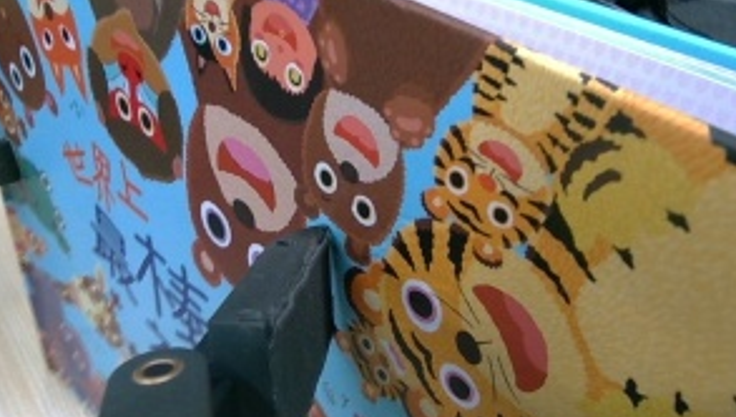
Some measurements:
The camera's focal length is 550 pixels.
Relative to the spot at pixel [370, 48], the spot at pixel [59, 229] is further back by 14 cm.
From where the picture was taken, the book at [596, 257] is about 6 cm away.
Comparing how far the spot at pixel [330, 38] and the spot at pixel [109, 337] are from the camera, the farther is the spot at pixel [109, 337].
The real-world distance between the spot at pixel [707, 11] and the book at [596, 257] is approximately 201 cm.
The additional distance from the camera to the spot at pixel [707, 11], beyond the spot at pixel [566, 219], is 159 cm.
The spot at pixel [320, 259] is at a depth of 9 cm.
The spot at pixel [320, 259] lies at a distance from the spot at pixel [566, 219] of about 4 cm.
